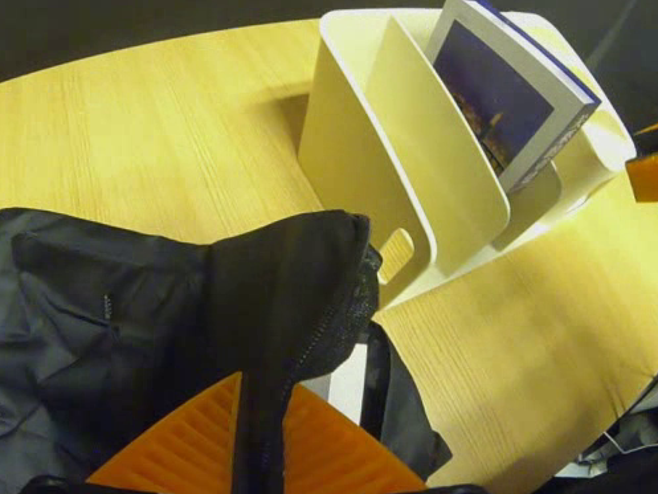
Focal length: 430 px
### How far into the scene is the schoolbag @ (74, 329), counting from the camera in centimeters?
approximately 29 centimetres

### Estimate how far the spot at (514, 196) lies from the schoolbag @ (74, 329) in the physical scene. (Unit: centimeters)
approximately 42 centimetres

### what is distance of the spot at (174, 25) to the camera
(Unit: centimeters)
approximately 45 centimetres

### What's the z-distance of the spot at (514, 196) from the camera in centimeters?
approximately 39 centimetres

### From where this photo was taken, how far away is the spot at (182, 440) in centimeters?
approximately 10 centimetres

### For the log: distance between the spot at (437, 39) and the spot at (99, 190) in centimeters?
approximately 37 centimetres

